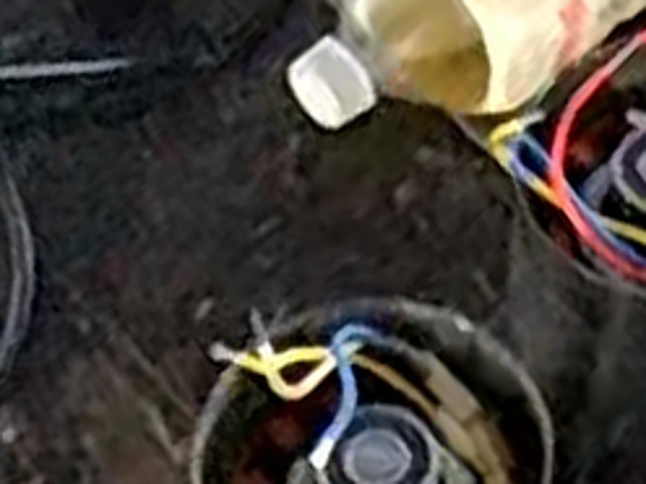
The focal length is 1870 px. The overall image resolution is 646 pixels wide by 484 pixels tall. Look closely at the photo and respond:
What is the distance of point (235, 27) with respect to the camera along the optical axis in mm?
768

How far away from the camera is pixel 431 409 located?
20.24 inches

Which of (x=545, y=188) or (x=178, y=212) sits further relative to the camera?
(x=178, y=212)

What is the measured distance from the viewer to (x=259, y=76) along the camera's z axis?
761 mm

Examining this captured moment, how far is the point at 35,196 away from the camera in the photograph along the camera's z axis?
0.735 meters

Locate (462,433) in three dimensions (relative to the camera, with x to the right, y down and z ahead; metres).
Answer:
(0.038, 0.052, 0.514)

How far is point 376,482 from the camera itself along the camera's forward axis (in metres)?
0.483

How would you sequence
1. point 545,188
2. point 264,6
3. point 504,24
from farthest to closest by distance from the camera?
point 264,6 > point 504,24 > point 545,188

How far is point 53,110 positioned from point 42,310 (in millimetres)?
88

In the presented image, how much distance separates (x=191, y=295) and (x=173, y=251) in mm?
22

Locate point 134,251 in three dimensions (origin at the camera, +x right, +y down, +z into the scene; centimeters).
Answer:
(-7.1, 0.3, 71.7)

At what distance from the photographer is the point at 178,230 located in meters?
0.719

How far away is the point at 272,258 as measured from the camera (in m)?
0.717

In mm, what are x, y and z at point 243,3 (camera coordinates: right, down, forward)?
(-33, -98, 773)

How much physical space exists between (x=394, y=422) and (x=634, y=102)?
0.146 m

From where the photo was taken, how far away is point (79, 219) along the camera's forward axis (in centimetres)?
72.8

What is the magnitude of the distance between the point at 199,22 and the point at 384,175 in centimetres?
10.0

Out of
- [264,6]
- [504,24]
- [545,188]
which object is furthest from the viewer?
[264,6]

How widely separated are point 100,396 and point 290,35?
177mm

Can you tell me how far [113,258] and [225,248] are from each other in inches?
1.65

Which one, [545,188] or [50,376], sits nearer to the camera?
[545,188]

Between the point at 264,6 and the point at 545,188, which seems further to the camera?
the point at 264,6

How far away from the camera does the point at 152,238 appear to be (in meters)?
0.718
